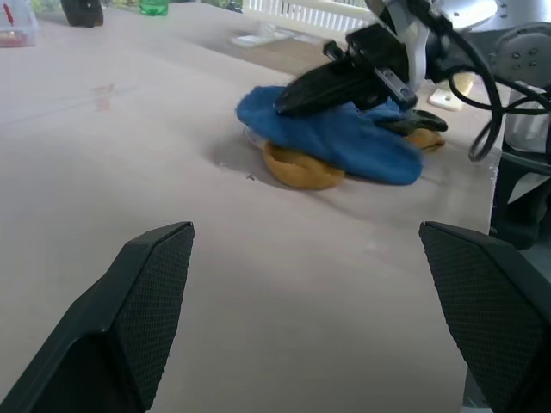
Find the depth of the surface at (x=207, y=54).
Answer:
492mm
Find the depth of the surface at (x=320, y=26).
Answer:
465mm
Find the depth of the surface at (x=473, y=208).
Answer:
267mm
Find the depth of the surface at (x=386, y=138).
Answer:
300mm
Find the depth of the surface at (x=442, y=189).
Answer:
285mm
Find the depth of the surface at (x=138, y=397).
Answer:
64mm
